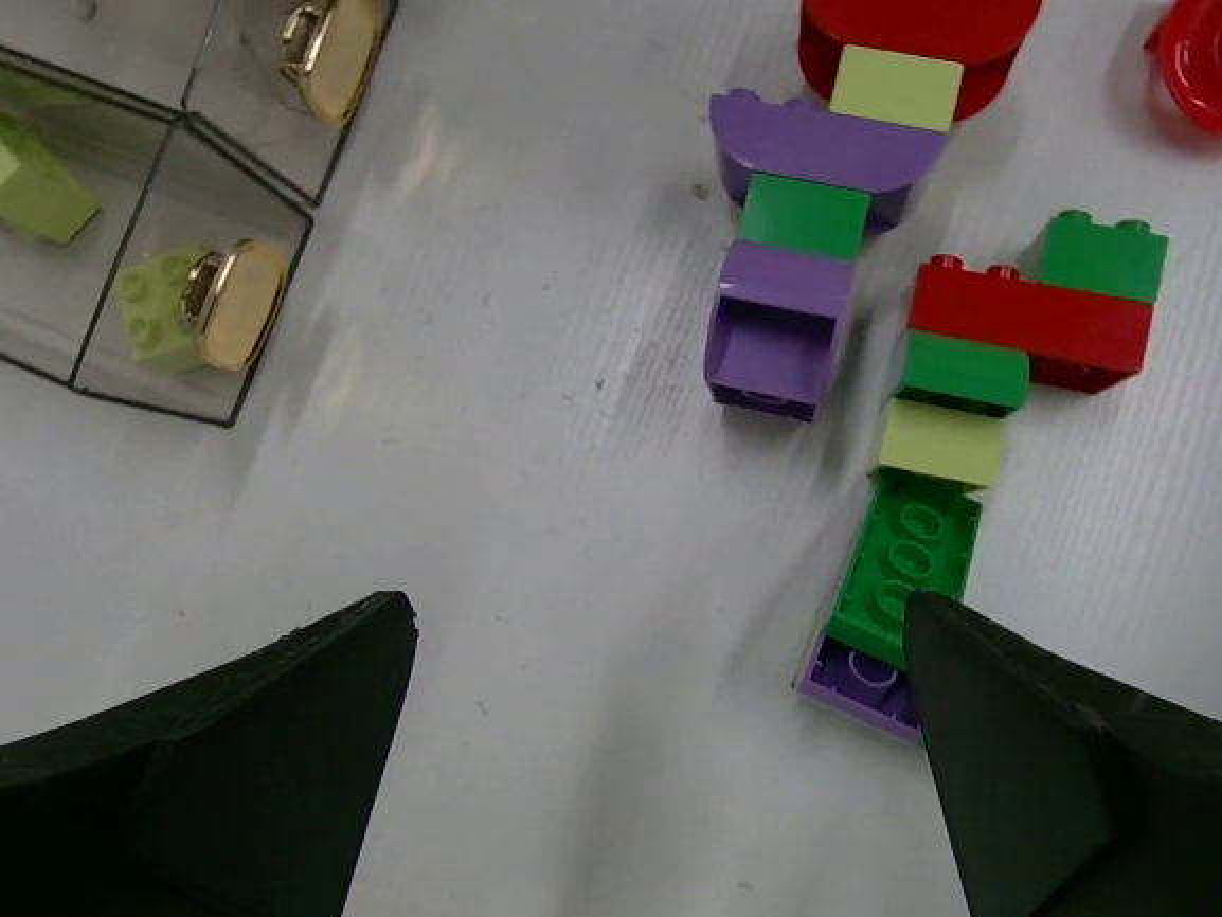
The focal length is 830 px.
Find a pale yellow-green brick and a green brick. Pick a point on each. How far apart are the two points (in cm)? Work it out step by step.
Pale yellow-green brick: at (905, 90), depth ≈ 21.5 cm
Green brick: at (801, 217), depth ≈ 21.6 cm
Offset across the image ≈ 4.3 cm
Depth offset = 21.6 - 21.5 = 0.1 cm
Distance = √(offset across the image² + depth offset²) = √(4.3² + 0.1²) = 4.3 cm
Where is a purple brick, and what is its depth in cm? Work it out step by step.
Position in the image: (797, 138)
Opposite edges: (717, 140), (916, 183)
Apparent size = √((916 - 717)² + (183 - 140)²) = 204 px
Actual size ≈ 5.4 cm
Depth = focal length · actual size / apparent size = 830 · 5.4 / 204 = 22.0 cm
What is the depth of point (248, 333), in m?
0.252
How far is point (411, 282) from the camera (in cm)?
27.7
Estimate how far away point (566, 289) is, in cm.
27.1
